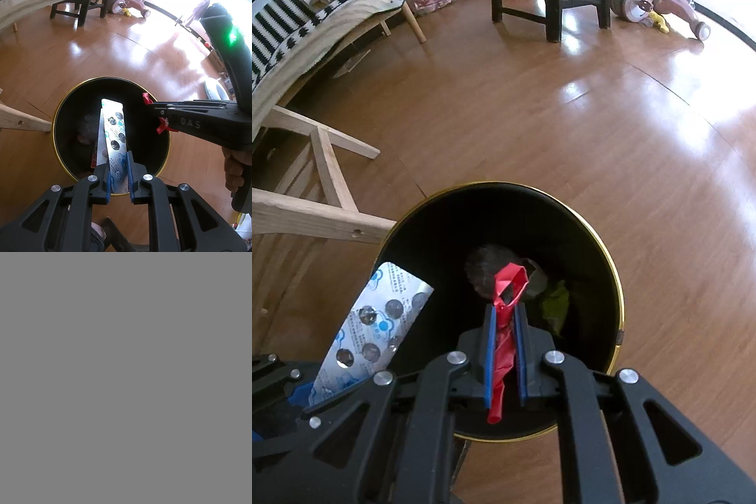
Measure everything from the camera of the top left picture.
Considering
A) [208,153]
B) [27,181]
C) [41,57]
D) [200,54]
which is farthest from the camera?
[200,54]

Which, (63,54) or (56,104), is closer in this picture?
(56,104)

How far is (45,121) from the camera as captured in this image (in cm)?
33.0

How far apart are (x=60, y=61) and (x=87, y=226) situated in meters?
0.696

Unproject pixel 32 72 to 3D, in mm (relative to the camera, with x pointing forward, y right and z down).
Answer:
(430, -474, -278)

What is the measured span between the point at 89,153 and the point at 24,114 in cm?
26.5

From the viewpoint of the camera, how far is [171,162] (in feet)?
1.896

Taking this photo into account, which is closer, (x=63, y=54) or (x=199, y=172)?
(x=63, y=54)

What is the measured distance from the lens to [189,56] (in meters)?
1.136

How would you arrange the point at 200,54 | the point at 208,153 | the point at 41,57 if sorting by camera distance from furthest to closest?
1. the point at 200,54
2. the point at 208,153
3. the point at 41,57

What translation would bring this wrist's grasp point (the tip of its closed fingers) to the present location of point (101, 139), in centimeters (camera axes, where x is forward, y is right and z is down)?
(0.7, -2.0, -2.0)

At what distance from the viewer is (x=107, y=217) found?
39.0cm

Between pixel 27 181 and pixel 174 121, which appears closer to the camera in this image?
pixel 174 121

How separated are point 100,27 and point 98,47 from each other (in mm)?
317

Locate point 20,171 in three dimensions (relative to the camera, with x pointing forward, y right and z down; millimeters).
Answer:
(308, -419, 186)

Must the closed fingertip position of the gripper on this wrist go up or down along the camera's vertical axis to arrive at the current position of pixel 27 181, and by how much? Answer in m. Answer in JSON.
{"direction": "down", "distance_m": 0.189}

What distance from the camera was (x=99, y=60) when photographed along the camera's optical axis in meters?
0.595

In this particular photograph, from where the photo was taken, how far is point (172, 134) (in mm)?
635

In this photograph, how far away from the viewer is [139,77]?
26.22 inches

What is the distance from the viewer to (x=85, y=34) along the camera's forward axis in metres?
0.638

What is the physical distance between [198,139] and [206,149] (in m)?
0.130

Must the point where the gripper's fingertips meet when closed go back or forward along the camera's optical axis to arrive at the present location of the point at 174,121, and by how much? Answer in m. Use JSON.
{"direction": "back", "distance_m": 0.022}

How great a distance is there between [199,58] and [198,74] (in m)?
0.548

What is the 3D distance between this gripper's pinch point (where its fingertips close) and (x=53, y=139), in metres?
0.128

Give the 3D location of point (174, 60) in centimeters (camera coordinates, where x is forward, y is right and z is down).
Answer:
(91.6, 45.4, -59.6)

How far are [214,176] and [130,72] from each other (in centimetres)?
100.4

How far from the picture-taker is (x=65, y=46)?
1.795 feet
